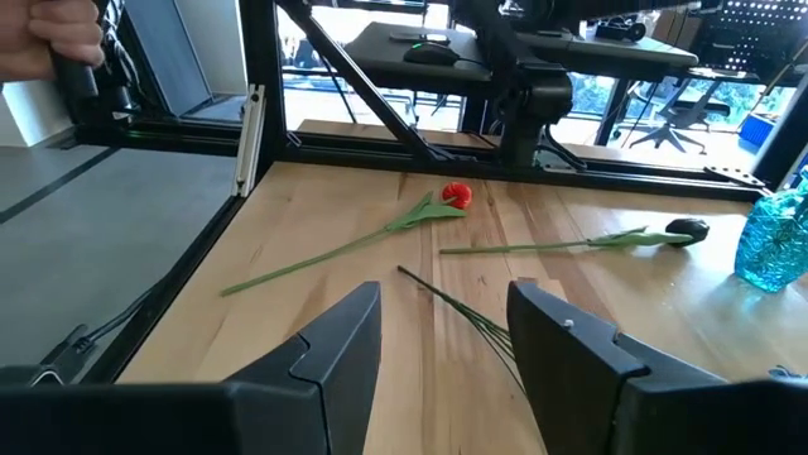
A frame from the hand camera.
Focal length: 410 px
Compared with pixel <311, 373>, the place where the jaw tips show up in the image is higher.
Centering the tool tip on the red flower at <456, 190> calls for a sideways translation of 0.042 metres right.
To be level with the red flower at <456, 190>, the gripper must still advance 0.402 metres.
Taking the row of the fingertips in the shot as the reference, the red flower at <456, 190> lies above it.
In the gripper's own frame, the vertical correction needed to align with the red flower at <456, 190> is 0.079 metres down.
